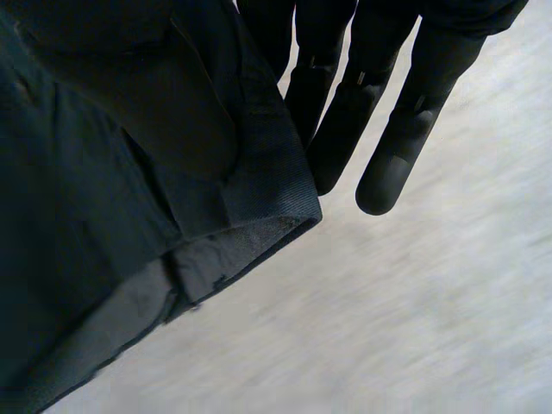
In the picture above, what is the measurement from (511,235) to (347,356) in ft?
1.145

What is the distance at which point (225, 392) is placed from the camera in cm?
48.3

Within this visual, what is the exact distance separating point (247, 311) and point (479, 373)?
371 millimetres

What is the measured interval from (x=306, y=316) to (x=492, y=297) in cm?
30.7

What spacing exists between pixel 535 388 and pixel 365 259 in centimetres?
32.4

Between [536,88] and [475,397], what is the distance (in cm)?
56.4

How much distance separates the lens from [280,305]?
51.6 centimetres

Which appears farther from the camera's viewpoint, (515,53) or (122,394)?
(515,53)

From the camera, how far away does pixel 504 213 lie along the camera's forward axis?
58.0cm

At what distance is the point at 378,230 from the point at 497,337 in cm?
25.0

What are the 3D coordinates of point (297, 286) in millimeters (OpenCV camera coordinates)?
(38, 127, 525)

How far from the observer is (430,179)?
58.3 centimetres

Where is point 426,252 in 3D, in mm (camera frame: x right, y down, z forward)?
(251, 79, 554)

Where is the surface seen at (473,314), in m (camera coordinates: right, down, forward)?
(0.321, 0.176, 0.538)

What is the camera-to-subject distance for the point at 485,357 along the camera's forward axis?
52.5 cm

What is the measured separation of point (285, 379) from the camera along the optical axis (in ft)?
1.622

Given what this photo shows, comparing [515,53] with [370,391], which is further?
[515,53]

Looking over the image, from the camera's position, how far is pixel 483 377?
0.518m

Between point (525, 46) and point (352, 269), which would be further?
point (525, 46)

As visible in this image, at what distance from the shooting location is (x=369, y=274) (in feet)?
1.767

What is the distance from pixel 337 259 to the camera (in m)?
0.540
